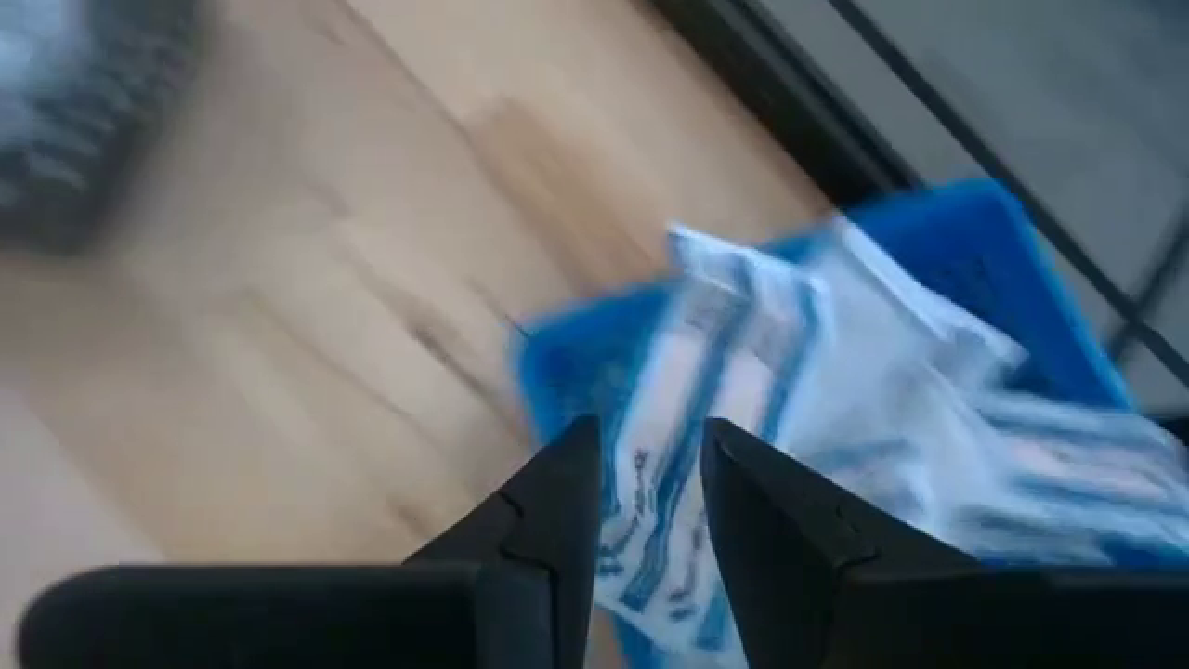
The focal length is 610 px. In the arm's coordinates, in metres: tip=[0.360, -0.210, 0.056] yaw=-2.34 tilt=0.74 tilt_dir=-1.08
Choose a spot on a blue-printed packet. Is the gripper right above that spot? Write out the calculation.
Blue-printed packet: pixel (671, 463)
Going straight down, the gripper lands at: (623, 453)
Gap right in the image: about 0.011 m
Gap up in the image: about -0.002 m
Image right, in the arm's axes = (cos(yaw), sin(yaw)) = (cos(-2.34), sin(-2.34)) = (-0.696, -0.718)
Image up, in the arm's axes = (-sin(yaw), cos(yaw)) = (0.718, -0.696)
Move = gap right * image right + gap up * image up = 0.011 * (-0.696, -0.718) + (-0.002) * (0.718, -0.696) = (-0.009, -0.007) m
Target = tip + move = (0.360, -0.210) + (-0.009, -0.007) = (0.351, -0.217) m
Length of the move = sqrt((-0.009)^2 + (-0.007)^2) = 0.011 m
Lined up (within 0.02 m)? 0.011 < 0.02, so yes
